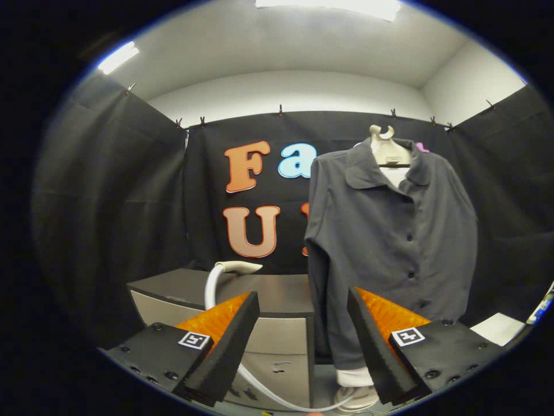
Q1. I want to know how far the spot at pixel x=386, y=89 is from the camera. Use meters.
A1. 1.781 meters

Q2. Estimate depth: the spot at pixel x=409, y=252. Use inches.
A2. 13.0 inches

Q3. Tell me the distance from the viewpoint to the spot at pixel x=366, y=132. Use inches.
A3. 40.5 inches

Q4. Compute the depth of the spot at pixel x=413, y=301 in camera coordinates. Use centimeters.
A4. 29.6 centimeters

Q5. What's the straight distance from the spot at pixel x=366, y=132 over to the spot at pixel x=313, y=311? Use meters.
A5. 1.175 meters

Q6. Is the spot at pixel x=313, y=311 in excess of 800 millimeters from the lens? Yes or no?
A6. No

